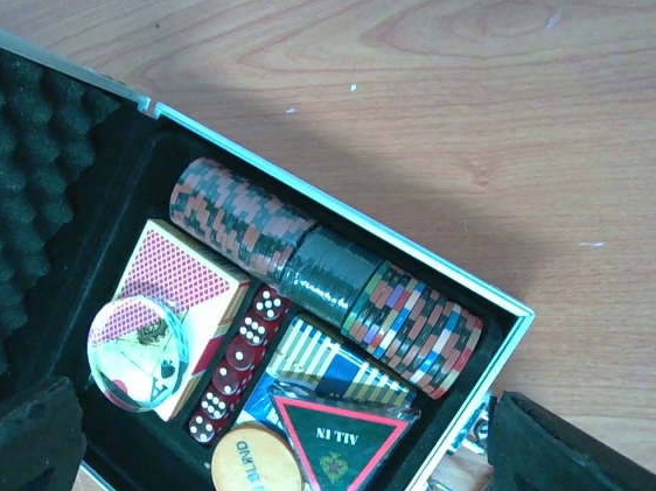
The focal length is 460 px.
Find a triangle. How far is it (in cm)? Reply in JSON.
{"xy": [343, 440], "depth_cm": 20.1}
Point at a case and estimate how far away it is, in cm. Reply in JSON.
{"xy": [42, 168], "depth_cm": 21.9}
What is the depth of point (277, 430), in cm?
22.1
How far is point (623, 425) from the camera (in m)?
0.197
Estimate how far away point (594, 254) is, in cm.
20.0
